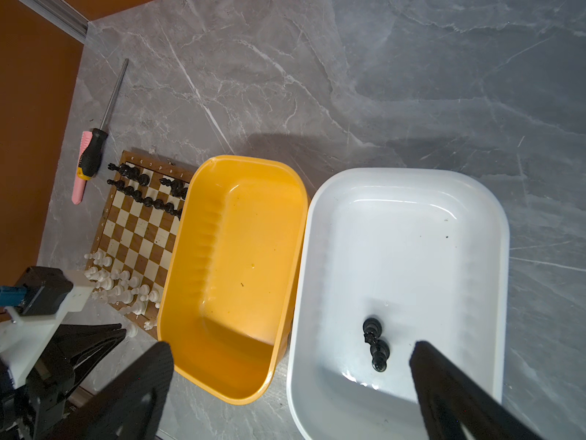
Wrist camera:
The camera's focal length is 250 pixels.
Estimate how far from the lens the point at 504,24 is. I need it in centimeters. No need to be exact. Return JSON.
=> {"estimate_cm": 26}
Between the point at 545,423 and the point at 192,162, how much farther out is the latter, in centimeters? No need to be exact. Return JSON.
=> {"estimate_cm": 18}
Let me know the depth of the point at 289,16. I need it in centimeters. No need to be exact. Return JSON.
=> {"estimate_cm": 37}
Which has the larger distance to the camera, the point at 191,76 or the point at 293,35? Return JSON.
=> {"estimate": "point at 191,76"}
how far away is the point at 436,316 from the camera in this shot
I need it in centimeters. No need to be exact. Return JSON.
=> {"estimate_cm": 26}
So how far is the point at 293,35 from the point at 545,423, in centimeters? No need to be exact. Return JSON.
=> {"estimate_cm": 49}
